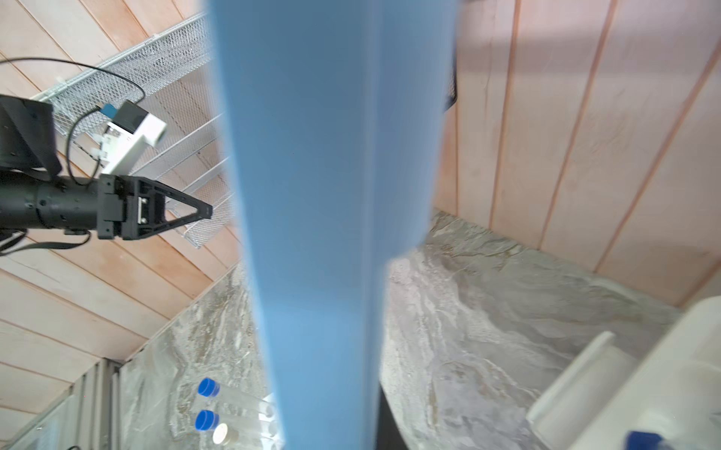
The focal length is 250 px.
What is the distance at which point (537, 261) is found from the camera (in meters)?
0.40

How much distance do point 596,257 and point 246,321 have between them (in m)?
0.60

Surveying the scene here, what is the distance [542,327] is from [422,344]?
0.527ft

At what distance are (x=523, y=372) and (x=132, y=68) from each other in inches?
27.23

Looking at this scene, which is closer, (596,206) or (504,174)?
(596,206)

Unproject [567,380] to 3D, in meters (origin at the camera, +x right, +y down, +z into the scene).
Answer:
(0.170, 0.114, 0.190)

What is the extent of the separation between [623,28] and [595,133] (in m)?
0.09

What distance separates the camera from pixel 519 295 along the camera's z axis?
374mm

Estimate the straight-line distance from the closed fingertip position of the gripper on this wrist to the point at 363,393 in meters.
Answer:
0.03

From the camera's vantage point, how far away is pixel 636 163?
0.26 meters

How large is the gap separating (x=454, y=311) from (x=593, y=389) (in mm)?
209

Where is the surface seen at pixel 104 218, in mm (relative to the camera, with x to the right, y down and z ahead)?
(-243, -2, 257)

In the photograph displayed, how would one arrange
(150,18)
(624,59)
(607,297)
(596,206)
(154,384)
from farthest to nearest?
(154,384) → (150,18) → (607,297) → (596,206) → (624,59)

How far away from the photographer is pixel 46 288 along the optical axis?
1.644ft

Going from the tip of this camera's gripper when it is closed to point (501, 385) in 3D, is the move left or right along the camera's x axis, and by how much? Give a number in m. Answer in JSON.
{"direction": "right", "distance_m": 0.201}

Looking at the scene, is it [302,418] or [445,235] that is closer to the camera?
[302,418]

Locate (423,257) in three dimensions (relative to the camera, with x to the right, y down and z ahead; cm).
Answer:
(15.2, 6.5, 47.3)

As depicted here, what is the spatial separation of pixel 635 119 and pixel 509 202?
0.17m

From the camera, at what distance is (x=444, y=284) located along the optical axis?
0.42 meters

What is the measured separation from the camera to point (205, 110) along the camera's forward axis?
0.56m

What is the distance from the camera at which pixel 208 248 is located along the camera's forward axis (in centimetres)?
67.7

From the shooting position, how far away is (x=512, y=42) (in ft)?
0.91

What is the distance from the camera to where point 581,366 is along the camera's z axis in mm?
192

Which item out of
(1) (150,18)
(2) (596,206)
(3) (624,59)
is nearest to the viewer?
(3) (624,59)

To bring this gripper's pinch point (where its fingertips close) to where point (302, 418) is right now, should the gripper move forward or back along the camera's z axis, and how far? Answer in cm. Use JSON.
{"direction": "back", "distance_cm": 3.4}

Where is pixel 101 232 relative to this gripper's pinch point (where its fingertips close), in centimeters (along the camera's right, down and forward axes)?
(-24.5, -3.9, 16.3)

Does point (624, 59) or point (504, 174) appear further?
point (504, 174)
